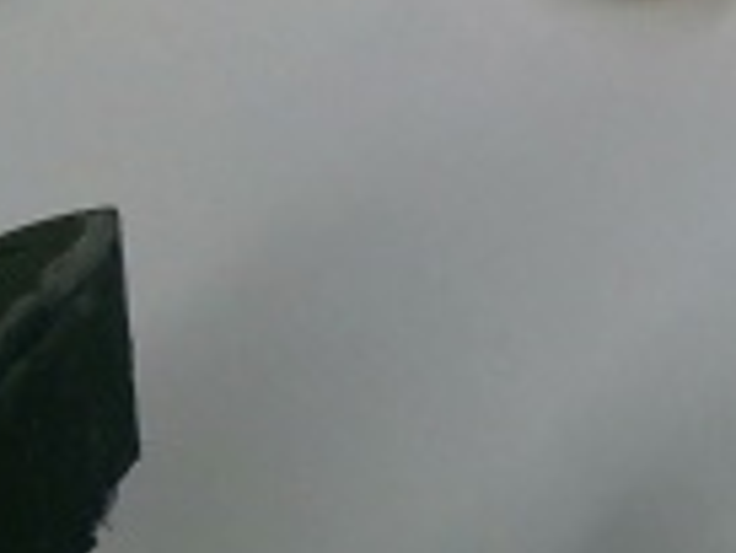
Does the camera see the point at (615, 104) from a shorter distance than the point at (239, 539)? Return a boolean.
false
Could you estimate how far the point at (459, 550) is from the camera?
172 millimetres, roughly.
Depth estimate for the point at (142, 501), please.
Around 179 millimetres.
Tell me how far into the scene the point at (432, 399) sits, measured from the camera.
Approximately 184 millimetres.
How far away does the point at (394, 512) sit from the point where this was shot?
Estimated at 175 millimetres.
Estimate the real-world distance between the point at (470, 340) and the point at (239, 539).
It comes to 47 millimetres.
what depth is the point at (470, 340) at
Its depth is about 188 millimetres.
